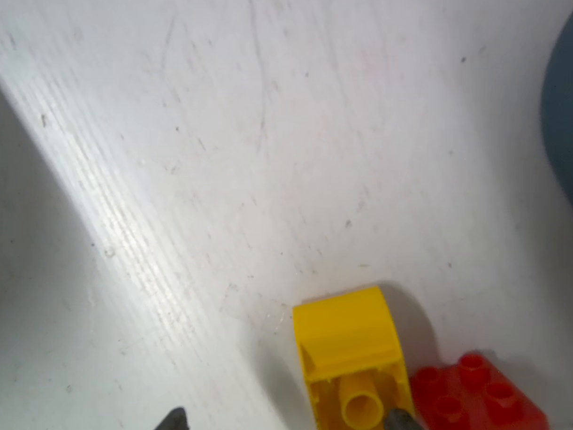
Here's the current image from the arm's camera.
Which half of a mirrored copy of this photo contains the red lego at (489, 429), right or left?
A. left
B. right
A. left
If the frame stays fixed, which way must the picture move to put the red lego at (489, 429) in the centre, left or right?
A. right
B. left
B. left
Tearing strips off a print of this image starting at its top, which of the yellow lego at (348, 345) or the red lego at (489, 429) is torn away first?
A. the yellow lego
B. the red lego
A. the yellow lego
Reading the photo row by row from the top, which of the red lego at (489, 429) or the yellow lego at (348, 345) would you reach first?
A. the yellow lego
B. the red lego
A. the yellow lego
